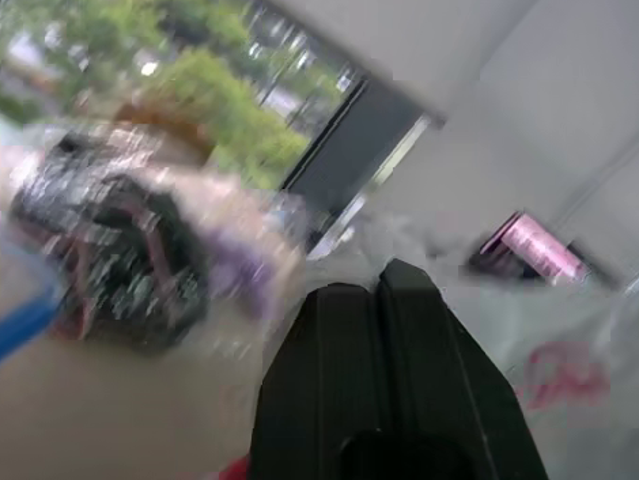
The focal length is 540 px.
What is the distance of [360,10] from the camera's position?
91.0 centimetres

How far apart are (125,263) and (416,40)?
0.82 metres

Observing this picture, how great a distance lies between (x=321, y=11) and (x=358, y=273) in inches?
34.30

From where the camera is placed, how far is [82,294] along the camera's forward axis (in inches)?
13.26

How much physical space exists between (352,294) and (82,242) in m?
0.32

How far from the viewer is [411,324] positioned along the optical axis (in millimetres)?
73

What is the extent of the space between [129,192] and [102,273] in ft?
0.25

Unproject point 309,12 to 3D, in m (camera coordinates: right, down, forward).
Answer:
(-0.017, -0.371, 0.866)

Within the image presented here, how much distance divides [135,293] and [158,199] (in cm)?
9.0

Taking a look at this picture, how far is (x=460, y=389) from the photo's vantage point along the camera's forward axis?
0.06m

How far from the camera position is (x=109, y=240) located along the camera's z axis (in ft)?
1.20

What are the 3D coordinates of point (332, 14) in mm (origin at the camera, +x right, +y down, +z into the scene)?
(21, -379, 890)

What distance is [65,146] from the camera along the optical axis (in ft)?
1.34

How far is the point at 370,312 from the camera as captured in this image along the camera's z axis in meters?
0.08

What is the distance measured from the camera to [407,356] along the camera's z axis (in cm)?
6.7

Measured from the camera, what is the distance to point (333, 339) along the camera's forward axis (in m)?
0.07

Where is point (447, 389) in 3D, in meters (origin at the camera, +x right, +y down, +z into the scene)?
(0.015, 0.018, 0.064)

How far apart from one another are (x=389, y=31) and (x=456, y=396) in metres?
0.99
